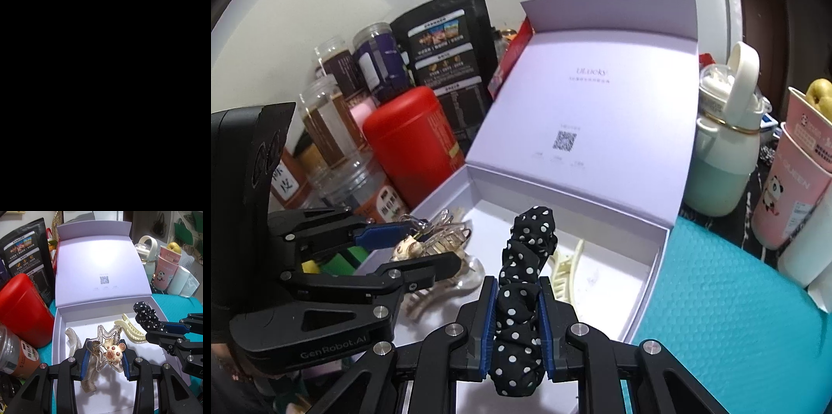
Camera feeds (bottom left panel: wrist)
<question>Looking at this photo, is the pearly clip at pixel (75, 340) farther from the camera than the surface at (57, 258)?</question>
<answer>No.</answer>
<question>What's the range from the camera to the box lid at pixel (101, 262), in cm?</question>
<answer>20.9 cm.</answer>
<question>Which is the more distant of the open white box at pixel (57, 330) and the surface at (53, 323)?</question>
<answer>The surface at (53, 323).</answer>
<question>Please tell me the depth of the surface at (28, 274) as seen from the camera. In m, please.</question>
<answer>0.170 m.</answer>
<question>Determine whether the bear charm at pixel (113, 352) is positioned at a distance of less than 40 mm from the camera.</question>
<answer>No.</answer>
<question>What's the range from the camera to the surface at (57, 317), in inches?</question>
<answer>7.2 in.</answer>
